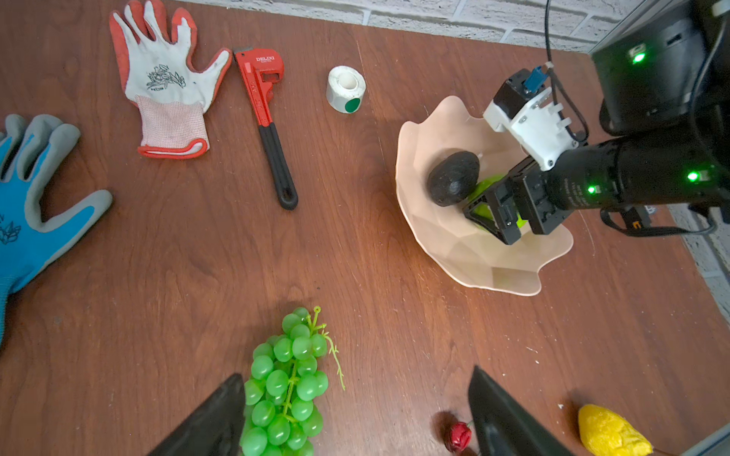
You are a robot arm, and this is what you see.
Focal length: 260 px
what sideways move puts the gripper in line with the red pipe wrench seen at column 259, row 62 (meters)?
left by 0.132
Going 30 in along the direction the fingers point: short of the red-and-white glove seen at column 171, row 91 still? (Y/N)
N
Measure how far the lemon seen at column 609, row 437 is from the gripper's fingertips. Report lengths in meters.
0.399
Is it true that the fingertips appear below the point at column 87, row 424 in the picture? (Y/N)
N
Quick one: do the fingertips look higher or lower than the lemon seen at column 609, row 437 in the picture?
higher
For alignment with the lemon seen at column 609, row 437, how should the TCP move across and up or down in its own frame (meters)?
right by 0.296 and down by 0.246
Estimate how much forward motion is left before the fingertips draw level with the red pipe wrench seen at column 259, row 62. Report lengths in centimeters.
35.2
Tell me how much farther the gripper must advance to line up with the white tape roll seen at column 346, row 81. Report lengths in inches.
14.5
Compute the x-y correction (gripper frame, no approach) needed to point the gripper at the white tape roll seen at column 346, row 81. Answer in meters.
left by 0.015 and up by 0.108
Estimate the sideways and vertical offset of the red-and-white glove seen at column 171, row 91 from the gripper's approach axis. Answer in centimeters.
left by 22.6 and up by 9.5
